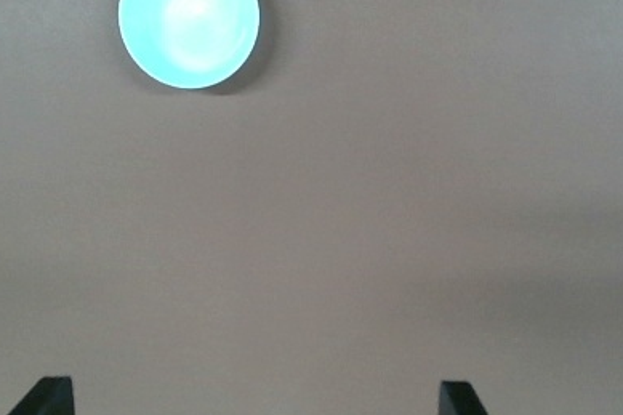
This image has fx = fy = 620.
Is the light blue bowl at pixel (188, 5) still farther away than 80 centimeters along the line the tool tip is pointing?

no

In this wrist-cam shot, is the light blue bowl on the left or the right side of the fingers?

left

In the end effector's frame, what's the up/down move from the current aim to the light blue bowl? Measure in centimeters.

up by 15.9 centimeters

